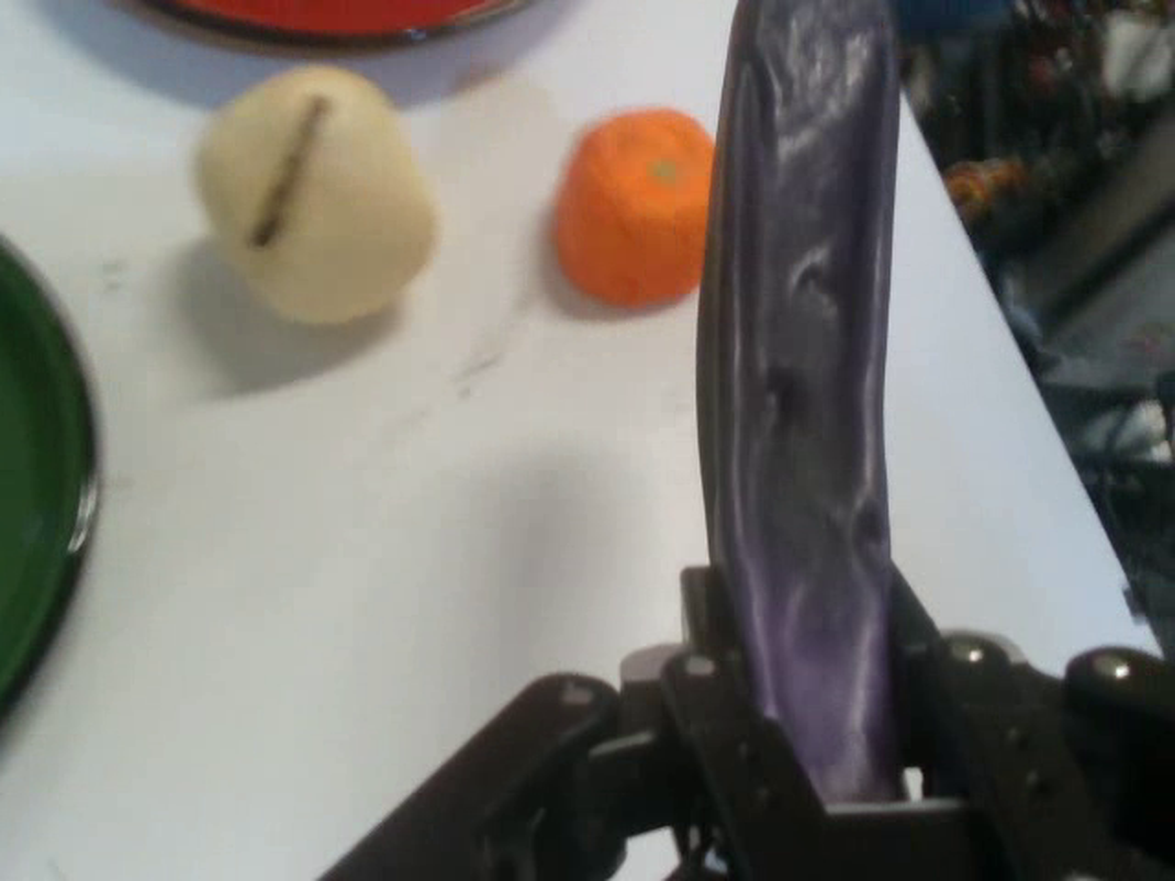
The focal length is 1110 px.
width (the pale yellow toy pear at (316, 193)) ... 64 millimeters
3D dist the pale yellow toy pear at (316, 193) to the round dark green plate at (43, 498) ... 123 millimeters
